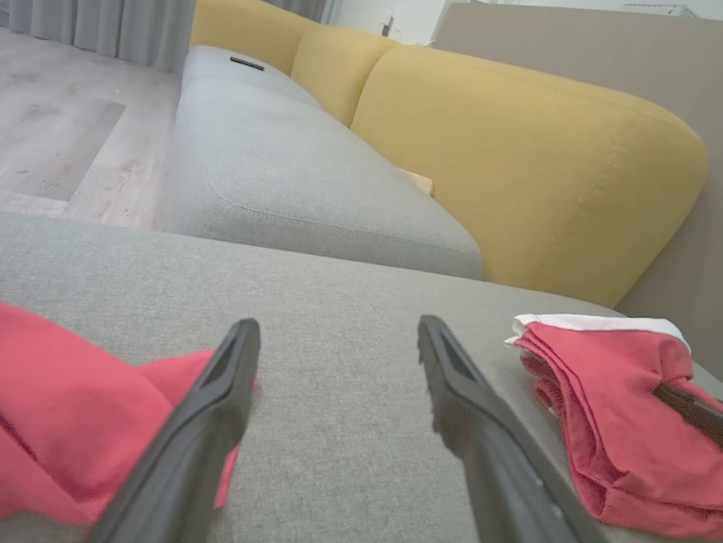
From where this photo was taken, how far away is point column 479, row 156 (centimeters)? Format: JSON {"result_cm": 95.2}
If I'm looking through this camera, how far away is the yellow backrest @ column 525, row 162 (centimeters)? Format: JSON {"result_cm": 83.4}
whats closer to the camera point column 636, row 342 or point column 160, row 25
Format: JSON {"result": "point column 636, row 342"}
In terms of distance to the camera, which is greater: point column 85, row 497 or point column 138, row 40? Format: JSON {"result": "point column 138, row 40"}
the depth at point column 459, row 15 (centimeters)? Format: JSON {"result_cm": 167.1}
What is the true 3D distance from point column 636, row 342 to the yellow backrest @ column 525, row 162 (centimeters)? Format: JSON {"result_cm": 59.1}
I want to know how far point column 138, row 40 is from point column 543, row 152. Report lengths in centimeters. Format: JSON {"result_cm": 335.0}
